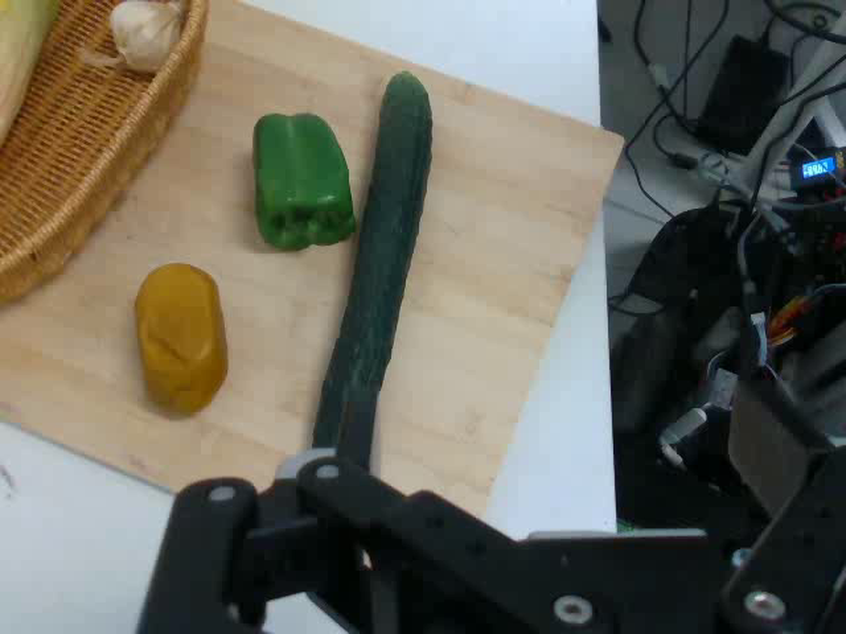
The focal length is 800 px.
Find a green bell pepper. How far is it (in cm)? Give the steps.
Location: (304, 197)
Opposite edges: (291, 116), (309, 244)
Size in the image = sqrt((309 - 291)^2 + (244 - 116)^2) = 129 px
Physical size ≈ 8.5 cm
Distance = focal length * physical size / size in the image = 800 * 8.5 / 129 = 52.7 cm
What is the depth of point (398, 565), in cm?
11.4
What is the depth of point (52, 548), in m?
0.48
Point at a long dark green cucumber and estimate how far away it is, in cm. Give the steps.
Location: (353, 379)
Opposite edges: (356, 258), (408, 269)
Size in the image = sqrt((408 - 356)^2 + (269 - 258)^2) = 53 px
Physical size ≈ 3.4 cm
Distance = focal length * physical size / size in the image = 800 * 3.4 / 53 = 51.3 cm
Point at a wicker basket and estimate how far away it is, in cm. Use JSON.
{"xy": [89, 126], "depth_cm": 57.9}
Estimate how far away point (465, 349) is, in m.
0.53
